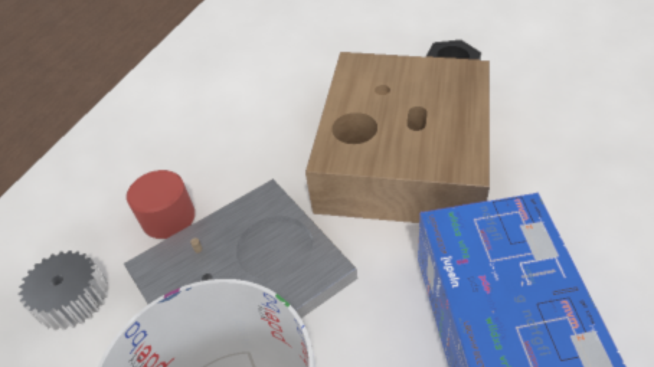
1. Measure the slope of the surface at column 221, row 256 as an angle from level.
0 deg
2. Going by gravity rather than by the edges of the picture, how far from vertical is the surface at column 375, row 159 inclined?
90 deg
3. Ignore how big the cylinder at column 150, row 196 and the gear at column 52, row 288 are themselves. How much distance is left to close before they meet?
33 mm
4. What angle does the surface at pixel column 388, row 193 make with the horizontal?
90 deg
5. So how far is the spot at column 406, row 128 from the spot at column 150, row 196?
155 mm
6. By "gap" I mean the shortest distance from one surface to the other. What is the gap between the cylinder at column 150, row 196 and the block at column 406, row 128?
73 mm
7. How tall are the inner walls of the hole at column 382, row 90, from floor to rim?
5 mm
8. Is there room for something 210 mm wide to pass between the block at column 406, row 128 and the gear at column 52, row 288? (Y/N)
N
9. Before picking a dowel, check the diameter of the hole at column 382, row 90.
10 mm
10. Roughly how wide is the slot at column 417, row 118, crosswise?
12 mm
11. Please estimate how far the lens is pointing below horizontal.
49 deg
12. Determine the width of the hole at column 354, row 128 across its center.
28 mm
